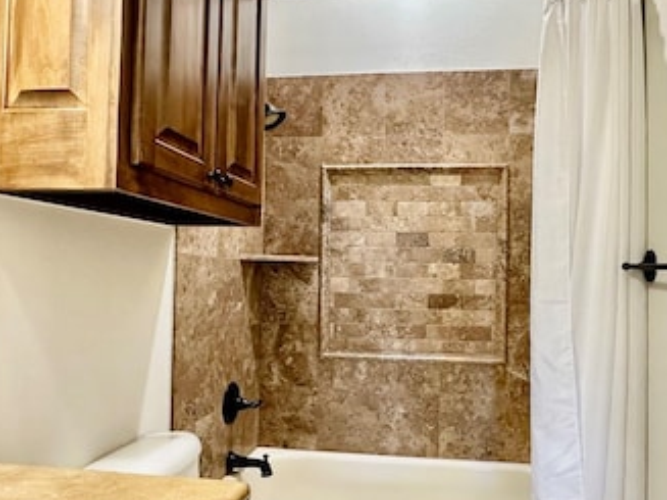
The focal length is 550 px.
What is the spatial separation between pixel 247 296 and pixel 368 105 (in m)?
1.07

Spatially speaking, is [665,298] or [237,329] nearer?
[665,298]

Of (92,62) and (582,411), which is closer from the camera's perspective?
(92,62)

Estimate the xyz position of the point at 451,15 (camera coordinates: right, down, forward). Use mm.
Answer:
(567, -1101, 2597)

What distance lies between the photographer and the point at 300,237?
2.73 meters

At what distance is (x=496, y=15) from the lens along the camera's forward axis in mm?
2553

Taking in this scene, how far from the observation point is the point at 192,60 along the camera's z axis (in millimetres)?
1267

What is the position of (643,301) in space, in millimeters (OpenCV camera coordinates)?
(923, 153, 1562)

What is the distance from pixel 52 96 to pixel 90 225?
0.45 metres

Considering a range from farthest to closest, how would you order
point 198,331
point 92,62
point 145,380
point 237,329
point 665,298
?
point 237,329 > point 198,331 > point 145,380 > point 665,298 > point 92,62

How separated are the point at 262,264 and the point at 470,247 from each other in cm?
101

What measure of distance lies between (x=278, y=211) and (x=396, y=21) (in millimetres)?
1076

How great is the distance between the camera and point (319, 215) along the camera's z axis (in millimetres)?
2706

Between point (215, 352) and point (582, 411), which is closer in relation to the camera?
point (582, 411)

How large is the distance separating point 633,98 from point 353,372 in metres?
1.67

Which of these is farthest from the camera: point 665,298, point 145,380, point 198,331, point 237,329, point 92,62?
point 237,329

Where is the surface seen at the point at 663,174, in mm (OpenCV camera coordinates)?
(925, -208, 1474)

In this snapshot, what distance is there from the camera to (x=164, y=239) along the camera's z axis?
71.8 inches

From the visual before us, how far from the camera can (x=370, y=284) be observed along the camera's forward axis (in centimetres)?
264

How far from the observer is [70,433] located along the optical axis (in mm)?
1373

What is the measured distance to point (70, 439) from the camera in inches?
54.1

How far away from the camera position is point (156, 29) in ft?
3.66

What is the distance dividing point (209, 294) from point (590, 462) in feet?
4.77
